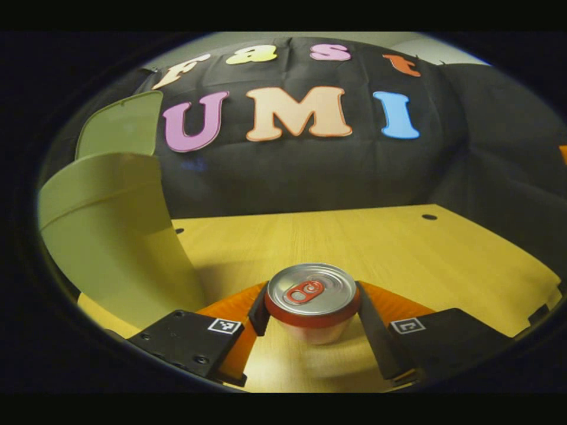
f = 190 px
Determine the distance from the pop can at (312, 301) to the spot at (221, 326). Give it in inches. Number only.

2.5

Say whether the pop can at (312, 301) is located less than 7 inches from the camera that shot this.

yes

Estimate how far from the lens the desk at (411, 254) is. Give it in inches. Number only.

14.9

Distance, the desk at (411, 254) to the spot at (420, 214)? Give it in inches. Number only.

13.3

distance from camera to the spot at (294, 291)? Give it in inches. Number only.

4.7

